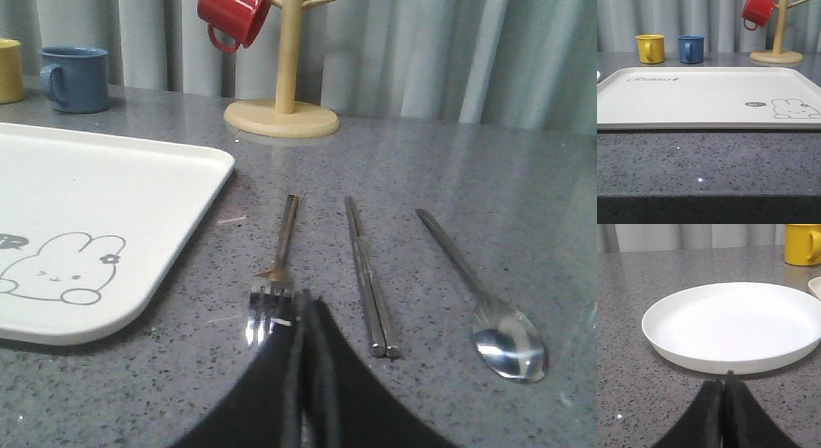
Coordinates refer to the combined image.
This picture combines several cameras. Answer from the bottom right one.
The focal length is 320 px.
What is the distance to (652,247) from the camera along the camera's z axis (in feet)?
2.331

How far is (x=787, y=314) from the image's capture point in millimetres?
364

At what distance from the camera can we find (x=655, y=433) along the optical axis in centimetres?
21.3

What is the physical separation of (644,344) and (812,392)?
0.170 meters

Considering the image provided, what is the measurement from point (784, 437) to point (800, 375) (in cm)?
18.7

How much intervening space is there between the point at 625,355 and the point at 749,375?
121mm

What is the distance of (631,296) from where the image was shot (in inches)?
18.08

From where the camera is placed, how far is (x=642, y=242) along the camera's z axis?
27.81 inches

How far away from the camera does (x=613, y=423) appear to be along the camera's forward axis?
22.6 centimetres

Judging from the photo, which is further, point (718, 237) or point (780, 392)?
point (718, 237)

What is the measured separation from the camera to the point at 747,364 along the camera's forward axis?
0.250m

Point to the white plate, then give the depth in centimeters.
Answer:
(737, 325), 35.1 centimeters

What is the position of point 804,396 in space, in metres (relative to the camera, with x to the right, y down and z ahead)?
(0.070, 0.044, 0.235)

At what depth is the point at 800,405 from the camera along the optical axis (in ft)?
0.745

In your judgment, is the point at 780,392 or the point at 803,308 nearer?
the point at 780,392

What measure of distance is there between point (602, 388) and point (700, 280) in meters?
0.291

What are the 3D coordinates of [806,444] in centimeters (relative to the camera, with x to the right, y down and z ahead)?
(5.9, 6.5, 19.5)

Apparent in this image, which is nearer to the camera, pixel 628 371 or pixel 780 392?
pixel 780 392
